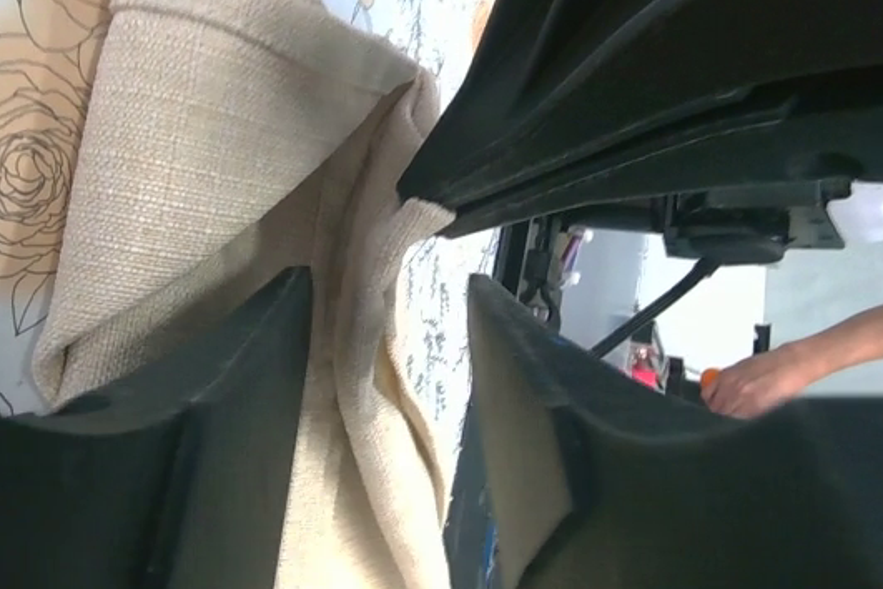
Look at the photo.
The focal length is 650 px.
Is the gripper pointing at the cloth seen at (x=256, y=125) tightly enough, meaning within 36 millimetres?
No.
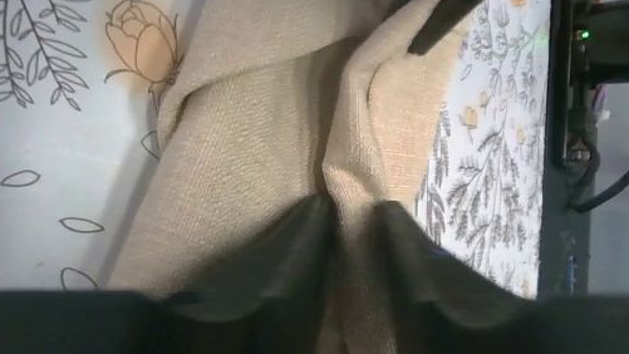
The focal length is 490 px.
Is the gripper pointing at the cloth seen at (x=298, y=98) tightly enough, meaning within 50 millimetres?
Yes.
